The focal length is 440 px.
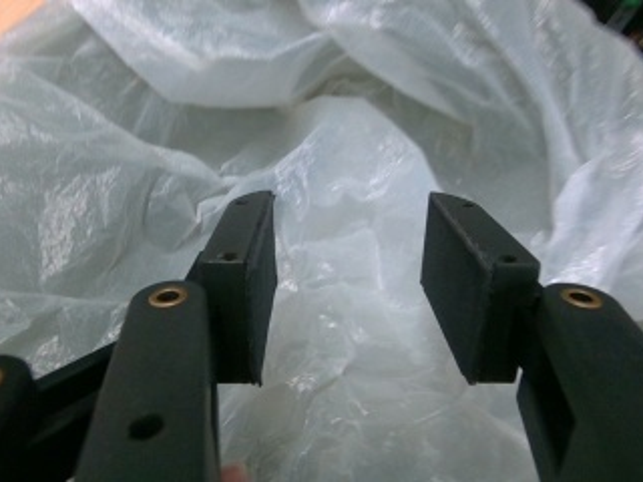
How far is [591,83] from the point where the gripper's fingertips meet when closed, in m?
0.103

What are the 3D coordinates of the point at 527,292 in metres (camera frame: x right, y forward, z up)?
(0.037, 0.078, -0.009)

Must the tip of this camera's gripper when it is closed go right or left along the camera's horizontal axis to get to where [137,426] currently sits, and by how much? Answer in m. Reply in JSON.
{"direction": "left", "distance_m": 0.028}

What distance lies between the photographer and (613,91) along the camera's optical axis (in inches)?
5.55

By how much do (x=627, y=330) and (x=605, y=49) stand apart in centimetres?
11.7

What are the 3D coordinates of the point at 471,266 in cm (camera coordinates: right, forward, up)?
(2.9, 8.4, -0.5)

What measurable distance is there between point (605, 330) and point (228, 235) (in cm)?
6.9

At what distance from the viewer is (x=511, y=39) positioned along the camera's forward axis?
14.5 centimetres

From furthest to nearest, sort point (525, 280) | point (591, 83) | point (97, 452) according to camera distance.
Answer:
point (591, 83)
point (525, 280)
point (97, 452)

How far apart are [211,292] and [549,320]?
0.058 metres

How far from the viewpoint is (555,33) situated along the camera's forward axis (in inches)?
5.68

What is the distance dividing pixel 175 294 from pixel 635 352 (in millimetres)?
73

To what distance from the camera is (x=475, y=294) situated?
0.082 meters

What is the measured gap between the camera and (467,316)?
3.41 inches

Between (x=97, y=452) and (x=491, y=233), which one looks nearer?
(x=97, y=452)

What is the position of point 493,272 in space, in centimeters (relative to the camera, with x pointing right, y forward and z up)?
(3.0, 7.7, -0.6)

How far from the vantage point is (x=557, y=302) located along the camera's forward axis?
74mm

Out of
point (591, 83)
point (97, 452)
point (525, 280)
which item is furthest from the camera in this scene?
point (591, 83)

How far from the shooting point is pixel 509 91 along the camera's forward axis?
150 mm

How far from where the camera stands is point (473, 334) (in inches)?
3.27

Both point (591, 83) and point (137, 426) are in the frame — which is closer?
point (137, 426)

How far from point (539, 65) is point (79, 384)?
158 mm

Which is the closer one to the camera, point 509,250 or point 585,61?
point 509,250

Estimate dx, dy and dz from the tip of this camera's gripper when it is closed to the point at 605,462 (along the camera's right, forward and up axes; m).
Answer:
(0.027, -0.058, -0.030)

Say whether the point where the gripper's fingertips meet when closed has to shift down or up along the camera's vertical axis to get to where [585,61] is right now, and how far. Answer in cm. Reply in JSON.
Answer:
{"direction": "up", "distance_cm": 5.5}

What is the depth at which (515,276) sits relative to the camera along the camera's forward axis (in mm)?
77
